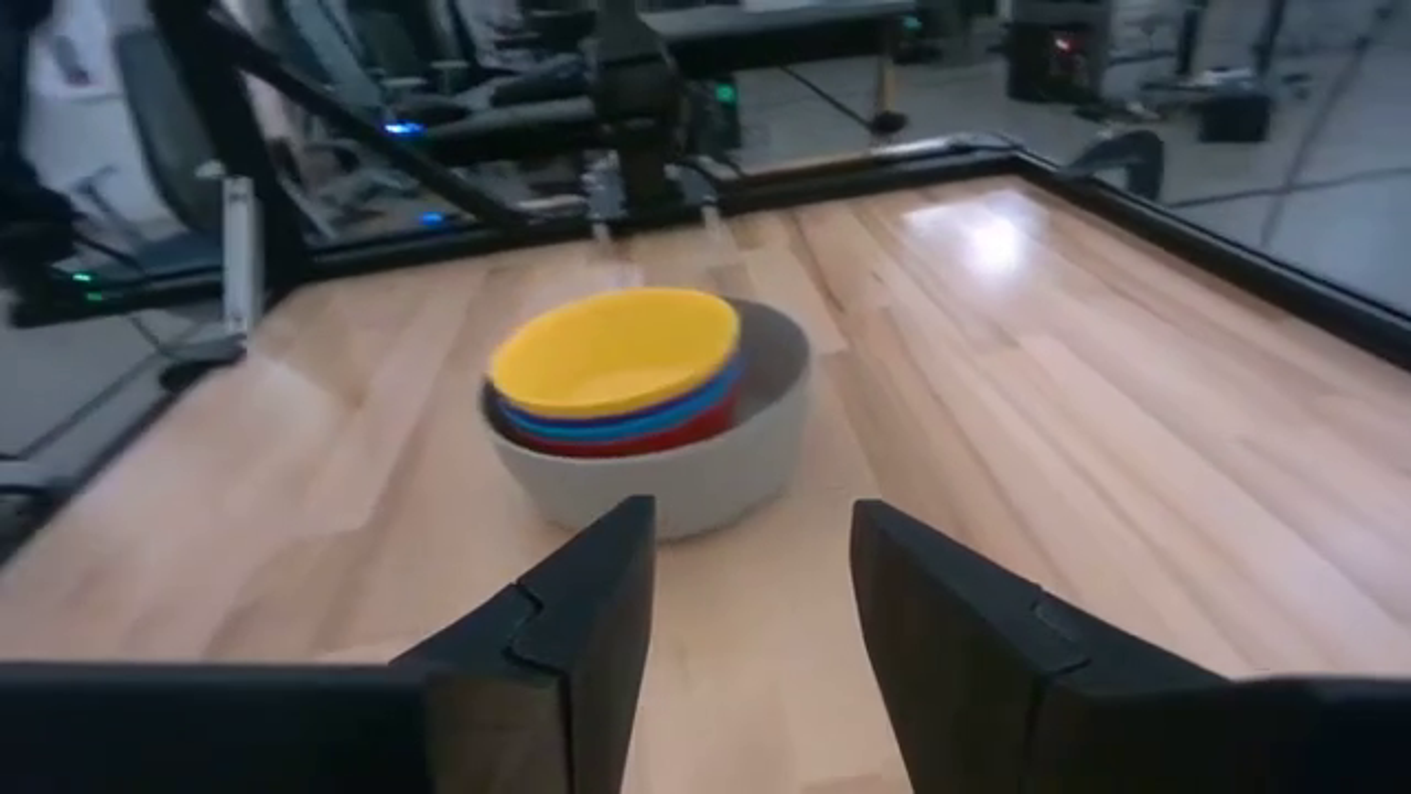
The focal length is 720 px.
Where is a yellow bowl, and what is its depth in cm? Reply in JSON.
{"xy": [625, 349], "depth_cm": 38.0}
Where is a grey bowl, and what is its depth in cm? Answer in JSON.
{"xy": [713, 477], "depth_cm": 28.5}
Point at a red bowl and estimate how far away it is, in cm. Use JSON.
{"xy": [713, 420], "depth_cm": 30.2}
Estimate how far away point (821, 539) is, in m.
0.314
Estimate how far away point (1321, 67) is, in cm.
386.0
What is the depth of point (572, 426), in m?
0.294
